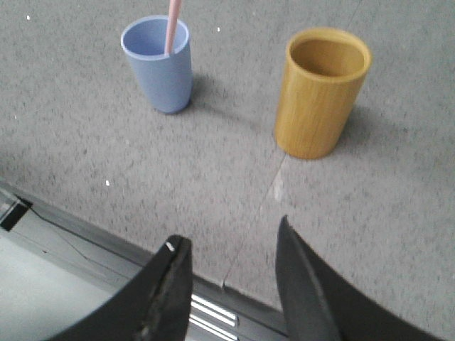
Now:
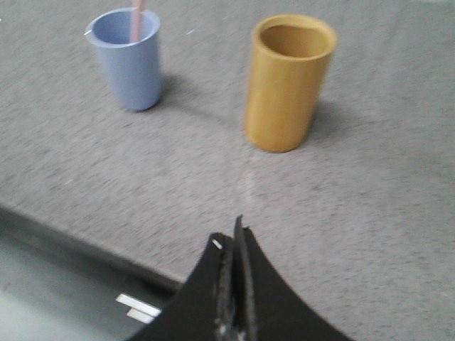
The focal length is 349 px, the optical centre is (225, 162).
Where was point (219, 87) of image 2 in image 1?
[249, 89]
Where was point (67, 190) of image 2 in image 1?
[104, 193]
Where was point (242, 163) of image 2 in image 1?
[273, 169]
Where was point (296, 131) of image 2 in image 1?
[328, 140]
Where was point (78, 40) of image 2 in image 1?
[109, 37]
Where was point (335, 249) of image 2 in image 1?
[366, 261]
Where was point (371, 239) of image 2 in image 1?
[401, 251]
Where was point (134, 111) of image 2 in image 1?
[166, 113]
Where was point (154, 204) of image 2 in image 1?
[188, 209]
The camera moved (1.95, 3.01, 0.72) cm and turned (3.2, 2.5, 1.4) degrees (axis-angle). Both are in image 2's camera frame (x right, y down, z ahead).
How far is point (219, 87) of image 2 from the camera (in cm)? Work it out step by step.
In image 1: (249, 89)
Lens distortion: small
Without the rotation = (249, 89) rotated by (-3.2, -2.5, -1.4) degrees = (232, 109)
Parallax in y = 109 - 87 = 22 px
Pixels from centre = 109 - 162 = -53 px
Depth = (focal length · move down - pixels from centre · move ahead) / parallax = (349 · 3.01 - (-53) · 0.72) / 22 = (1050.49 - (-38.16)) / 22 = 1088.65 / 22 = 49.5 cm
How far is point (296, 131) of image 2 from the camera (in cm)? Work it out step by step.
In image 1: (328, 140)
Lens distortion: small
Without the rotation = (328, 140) rotated by (-3.2, -2.5, -1.4) degrees = (311, 157)
Parallax in y = 157 - 131 = 26 px
Pixels from centre = 157 - 162 = -5 px
Depth = (focal length · move down - pixels from centre · move ahead) / parallax = (349 · 3.01 - (-5) · 0.72) / 26 = (1050.49 - (-3.6)) / 26 = 1054.09 / 26 = 40.5 cm
